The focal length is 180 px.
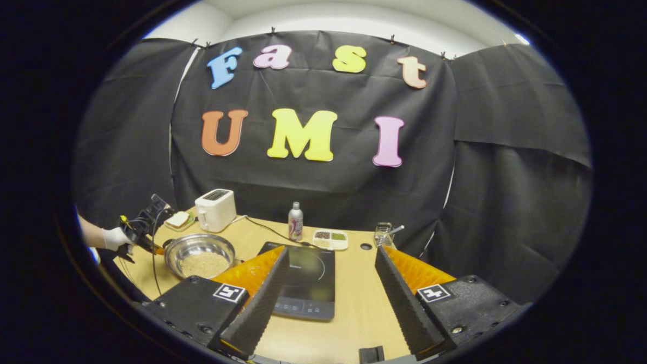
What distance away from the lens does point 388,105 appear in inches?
34.56

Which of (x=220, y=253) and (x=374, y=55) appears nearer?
(x=220, y=253)

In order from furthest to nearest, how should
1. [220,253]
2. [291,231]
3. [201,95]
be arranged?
[201,95] > [291,231] > [220,253]

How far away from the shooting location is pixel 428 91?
81.0cm

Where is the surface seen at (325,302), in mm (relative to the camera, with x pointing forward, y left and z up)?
(359, -2, -361)

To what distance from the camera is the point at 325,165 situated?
3.087ft

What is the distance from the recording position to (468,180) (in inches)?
28.66

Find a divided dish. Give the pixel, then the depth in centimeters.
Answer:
(330, 238), 75.8 centimeters

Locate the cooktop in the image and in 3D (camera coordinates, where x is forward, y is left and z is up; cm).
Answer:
[307,275], at (46.7, 5.2, -32.8)

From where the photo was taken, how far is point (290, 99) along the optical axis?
899 millimetres

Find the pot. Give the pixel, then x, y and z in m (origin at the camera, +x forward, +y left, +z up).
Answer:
(199,255), at (0.456, 0.447, -0.294)

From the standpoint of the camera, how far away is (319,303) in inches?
14.00

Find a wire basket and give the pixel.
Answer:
[384, 234]

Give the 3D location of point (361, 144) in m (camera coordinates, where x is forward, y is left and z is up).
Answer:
(0.913, -0.207, 0.233)

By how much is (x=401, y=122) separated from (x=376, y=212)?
1.989 feet

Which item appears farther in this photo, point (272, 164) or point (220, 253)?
point (272, 164)

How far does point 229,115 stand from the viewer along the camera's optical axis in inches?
33.99

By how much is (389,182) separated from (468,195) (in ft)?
1.59

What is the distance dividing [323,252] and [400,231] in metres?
0.60

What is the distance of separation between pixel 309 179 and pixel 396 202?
20.57 inches

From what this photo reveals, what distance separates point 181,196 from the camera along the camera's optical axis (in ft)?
3.09
